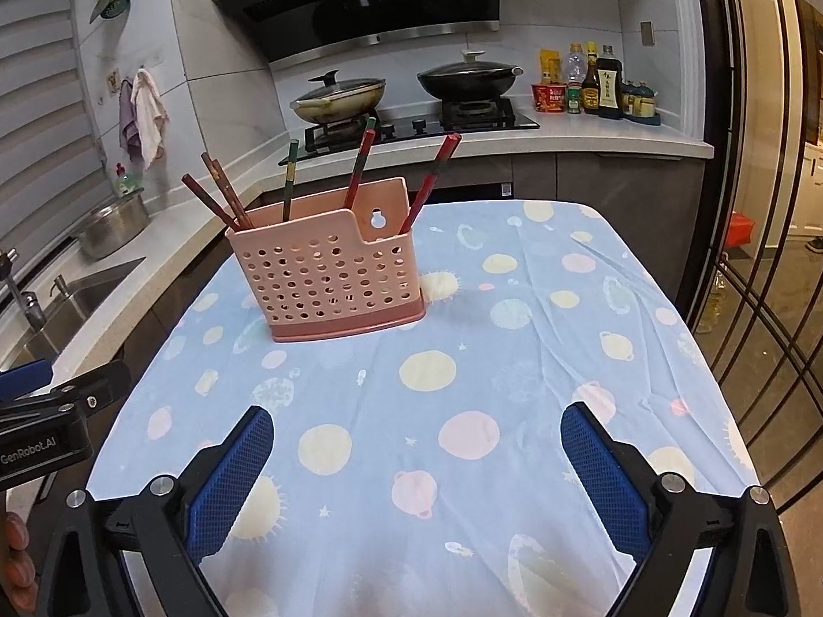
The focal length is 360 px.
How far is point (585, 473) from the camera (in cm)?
8.2
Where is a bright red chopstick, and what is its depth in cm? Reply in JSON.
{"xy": [452, 138], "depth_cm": 25.3}
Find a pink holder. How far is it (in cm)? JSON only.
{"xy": [321, 272], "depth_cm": 34.6}
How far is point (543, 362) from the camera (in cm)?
32.1
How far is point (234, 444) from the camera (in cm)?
7.8
